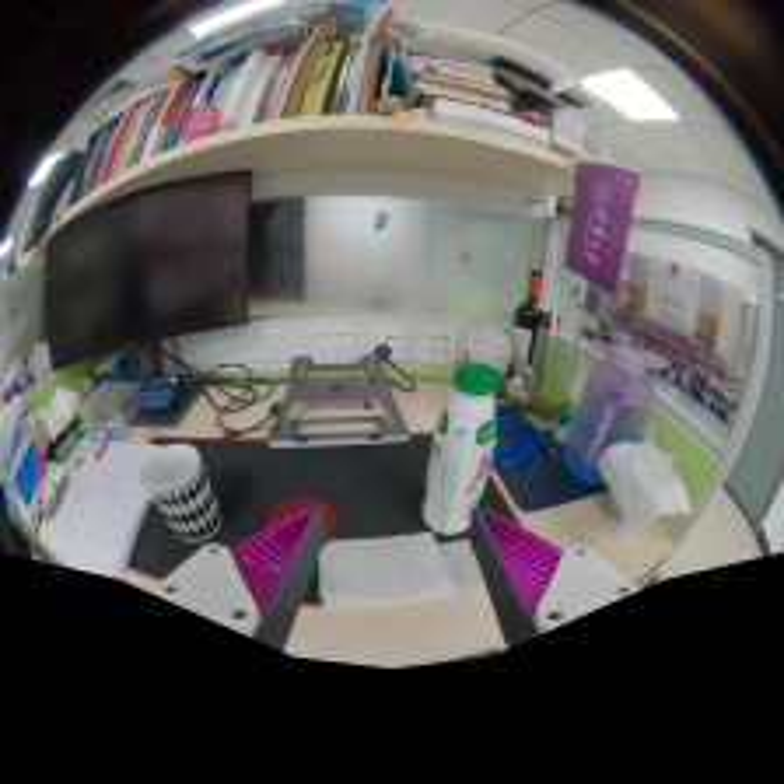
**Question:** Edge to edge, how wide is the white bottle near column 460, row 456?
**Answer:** 6.0 cm

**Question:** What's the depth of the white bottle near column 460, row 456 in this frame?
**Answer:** 26.9 cm

